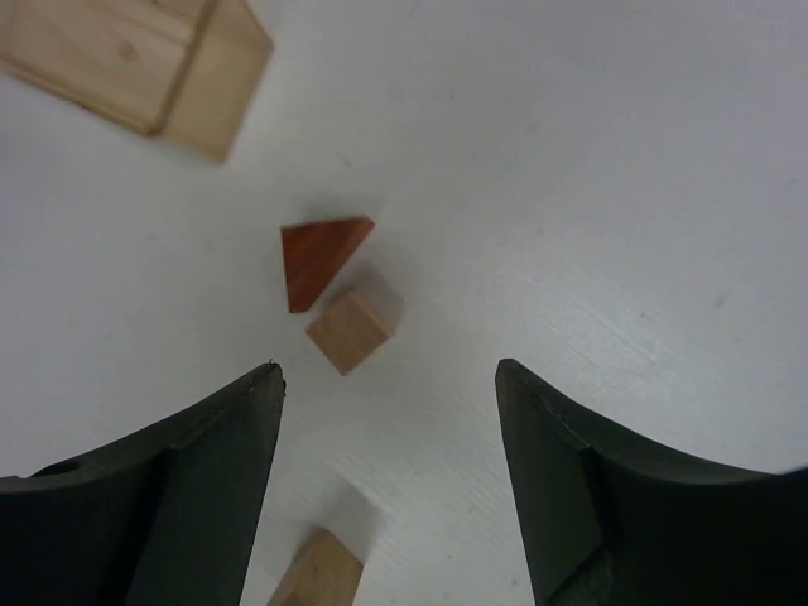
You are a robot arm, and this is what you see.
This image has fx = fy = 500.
Input: To bring the tan wooden cuboid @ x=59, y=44 to the smaller tan block @ x=349, y=331, should the robot move it toward the left or the right side of the image?
Output: Right.
Input: In the frame, which way do you look from the smaller tan block @ x=349, y=331 to find the tan wooden cuboid: down or up?
Output: Up.
